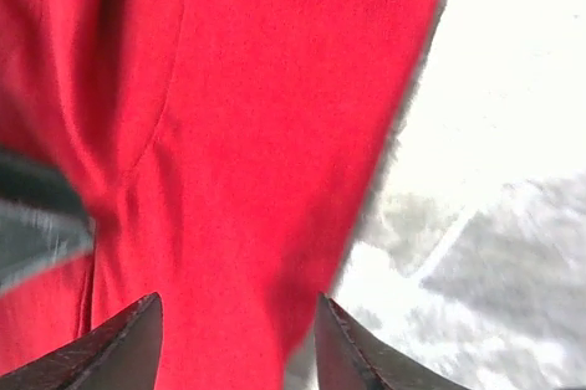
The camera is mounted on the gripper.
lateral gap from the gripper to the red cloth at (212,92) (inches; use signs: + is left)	+0.4
